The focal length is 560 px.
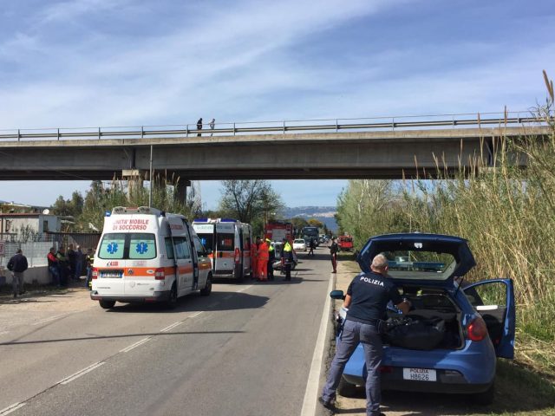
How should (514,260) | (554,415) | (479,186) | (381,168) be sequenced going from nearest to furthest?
(554,415)
(514,260)
(479,186)
(381,168)

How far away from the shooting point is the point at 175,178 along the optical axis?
4009 cm

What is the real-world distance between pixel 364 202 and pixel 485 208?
36849 mm

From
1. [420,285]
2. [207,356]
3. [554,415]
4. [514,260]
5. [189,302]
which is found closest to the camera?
[554,415]

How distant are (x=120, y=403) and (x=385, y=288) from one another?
317 cm

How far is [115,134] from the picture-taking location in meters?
36.9

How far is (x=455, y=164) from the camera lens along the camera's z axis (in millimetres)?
32124

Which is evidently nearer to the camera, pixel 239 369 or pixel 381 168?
pixel 239 369

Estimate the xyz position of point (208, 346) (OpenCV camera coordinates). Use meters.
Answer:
(-1.18, 2.37, 9.51)

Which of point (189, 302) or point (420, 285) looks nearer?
point (420, 285)

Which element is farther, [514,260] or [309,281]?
[309,281]

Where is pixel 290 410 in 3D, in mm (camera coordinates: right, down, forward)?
(135, 2197, 6044)

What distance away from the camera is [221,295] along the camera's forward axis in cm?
1799

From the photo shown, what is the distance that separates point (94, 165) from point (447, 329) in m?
34.8

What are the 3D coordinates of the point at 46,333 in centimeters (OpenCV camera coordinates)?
(-454, 246, 1083)

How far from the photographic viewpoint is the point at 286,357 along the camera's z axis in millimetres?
8771

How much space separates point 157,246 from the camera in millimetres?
14057

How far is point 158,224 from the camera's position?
14.4m

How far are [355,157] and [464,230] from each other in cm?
2015

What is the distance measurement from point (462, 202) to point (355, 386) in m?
9.48

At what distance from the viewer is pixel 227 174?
4195 centimetres

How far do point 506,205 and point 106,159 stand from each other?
102 feet

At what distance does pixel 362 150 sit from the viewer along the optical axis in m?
34.3
